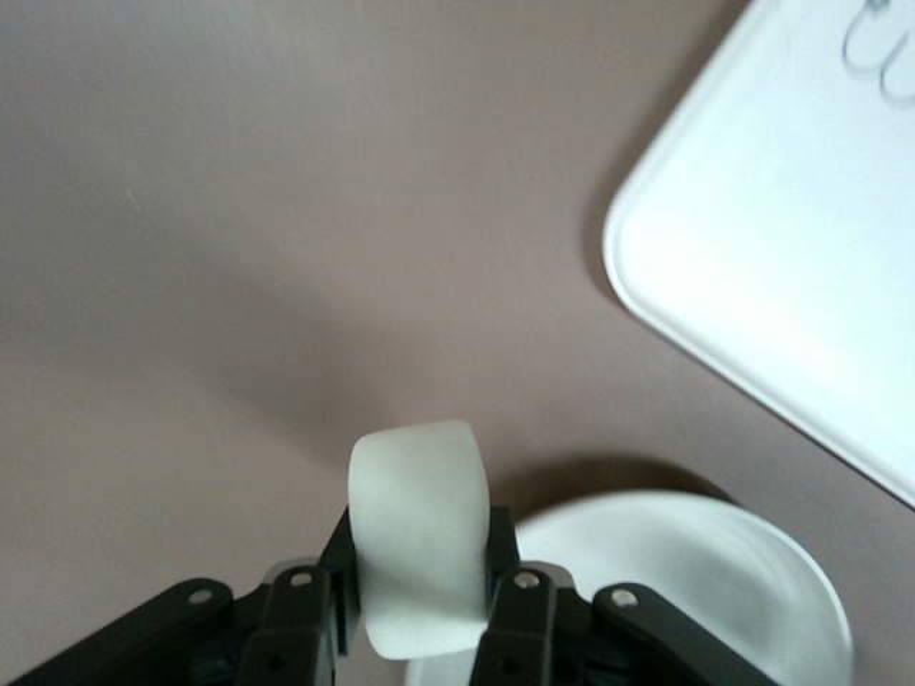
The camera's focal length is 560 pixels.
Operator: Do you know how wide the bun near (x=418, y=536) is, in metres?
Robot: Around 0.032 m.
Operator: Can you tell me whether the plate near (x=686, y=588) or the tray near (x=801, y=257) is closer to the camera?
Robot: The tray.
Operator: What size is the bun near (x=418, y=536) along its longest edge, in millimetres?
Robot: Around 57 mm.
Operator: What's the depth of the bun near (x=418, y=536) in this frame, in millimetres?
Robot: Around 133 mm.
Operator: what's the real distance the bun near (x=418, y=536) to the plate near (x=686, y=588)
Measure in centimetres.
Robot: Around 17.3 cm.
